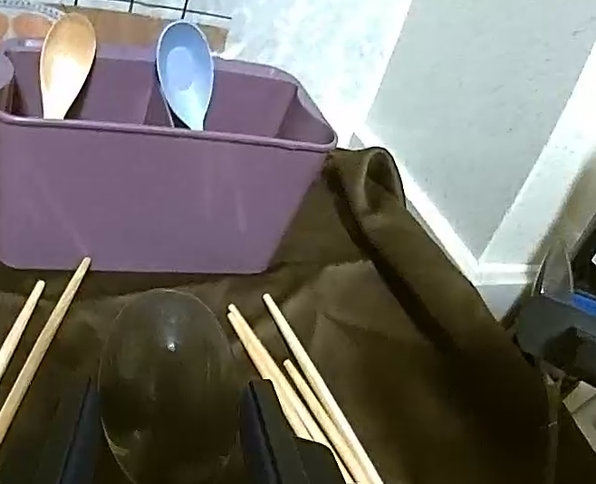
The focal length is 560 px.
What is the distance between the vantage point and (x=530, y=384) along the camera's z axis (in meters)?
0.32

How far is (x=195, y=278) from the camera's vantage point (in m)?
0.34

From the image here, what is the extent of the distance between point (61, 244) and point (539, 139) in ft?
0.99

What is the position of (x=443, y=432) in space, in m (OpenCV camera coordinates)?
(0.091, 0.111, 0.313)

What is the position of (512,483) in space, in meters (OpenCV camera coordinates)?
(0.135, 0.140, 0.296)

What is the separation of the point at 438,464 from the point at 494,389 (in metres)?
0.06

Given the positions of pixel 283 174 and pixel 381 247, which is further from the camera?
pixel 381 247

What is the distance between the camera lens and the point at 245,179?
0.30 meters

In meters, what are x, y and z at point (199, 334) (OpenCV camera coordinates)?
(-0.021, 0.020, 0.120)

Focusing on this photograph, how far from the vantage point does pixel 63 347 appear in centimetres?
26.0

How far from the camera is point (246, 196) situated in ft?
1.03

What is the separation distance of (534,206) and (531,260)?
0.196ft

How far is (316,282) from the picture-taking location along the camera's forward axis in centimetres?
36.7

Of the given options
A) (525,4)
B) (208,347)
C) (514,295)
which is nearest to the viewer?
(208,347)

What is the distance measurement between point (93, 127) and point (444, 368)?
0.26m

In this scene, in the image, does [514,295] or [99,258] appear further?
[514,295]

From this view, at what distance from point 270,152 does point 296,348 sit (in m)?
0.11

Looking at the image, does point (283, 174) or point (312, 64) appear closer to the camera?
point (283, 174)

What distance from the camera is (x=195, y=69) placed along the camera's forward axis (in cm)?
31.8

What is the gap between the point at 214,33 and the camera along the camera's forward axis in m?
0.41

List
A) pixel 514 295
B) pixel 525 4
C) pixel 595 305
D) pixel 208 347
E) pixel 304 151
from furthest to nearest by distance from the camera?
pixel 514 295, pixel 525 4, pixel 304 151, pixel 595 305, pixel 208 347

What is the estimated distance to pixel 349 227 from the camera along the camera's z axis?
16.56 inches

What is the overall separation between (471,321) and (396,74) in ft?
0.77
